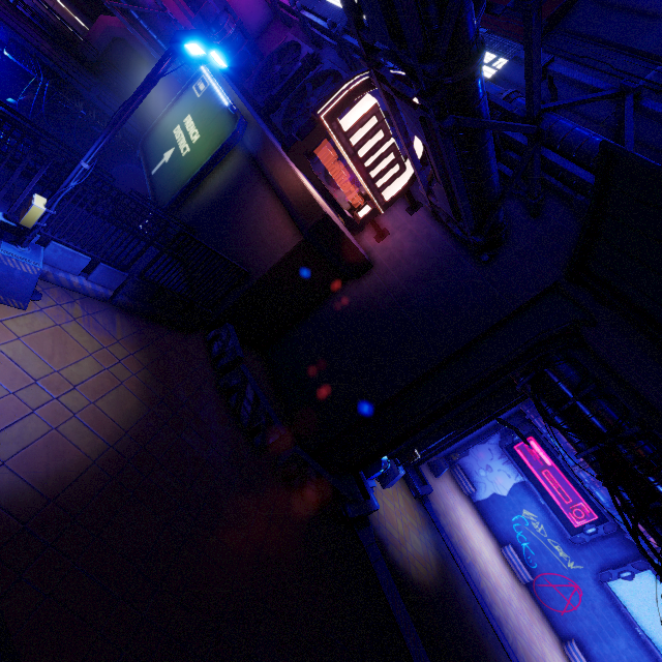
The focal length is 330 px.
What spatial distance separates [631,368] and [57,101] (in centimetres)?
2923

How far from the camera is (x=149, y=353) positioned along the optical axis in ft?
28.6

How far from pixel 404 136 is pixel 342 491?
33.5ft

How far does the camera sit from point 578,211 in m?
8.69

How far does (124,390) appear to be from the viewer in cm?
738

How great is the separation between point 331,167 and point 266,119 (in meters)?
8.28

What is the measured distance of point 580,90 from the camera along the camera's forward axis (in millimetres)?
10812

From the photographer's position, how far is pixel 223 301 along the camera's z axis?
1143 cm

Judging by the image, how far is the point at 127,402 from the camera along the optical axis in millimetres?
7246

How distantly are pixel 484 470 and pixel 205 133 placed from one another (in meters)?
29.3

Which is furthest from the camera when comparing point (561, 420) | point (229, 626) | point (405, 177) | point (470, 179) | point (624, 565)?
point (624, 565)

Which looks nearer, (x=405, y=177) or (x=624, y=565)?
(x=405, y=177)

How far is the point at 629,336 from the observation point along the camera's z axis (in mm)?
7938

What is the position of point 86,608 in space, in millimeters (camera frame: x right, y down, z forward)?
(-3427, 3890, 4637)

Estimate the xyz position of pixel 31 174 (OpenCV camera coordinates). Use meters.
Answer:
(-8.56, -4.48, 9.46)

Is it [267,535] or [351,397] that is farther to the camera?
[351,397]

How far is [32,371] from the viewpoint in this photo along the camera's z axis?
608 cm

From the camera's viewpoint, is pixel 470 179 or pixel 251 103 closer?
pixel 470 179

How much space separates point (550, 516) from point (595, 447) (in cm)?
1680

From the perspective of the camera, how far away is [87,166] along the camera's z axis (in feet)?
18.9

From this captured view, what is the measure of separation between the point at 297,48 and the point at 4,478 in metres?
23.6

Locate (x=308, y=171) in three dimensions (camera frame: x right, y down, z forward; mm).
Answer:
(-616, -4425, 9164)

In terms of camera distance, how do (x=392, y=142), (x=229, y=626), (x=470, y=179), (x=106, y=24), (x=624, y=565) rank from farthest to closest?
(x=624, y=565) → (x=106, y=24) → (x=392, y=142) → (x=470, y=179) → (x=229, y=626)
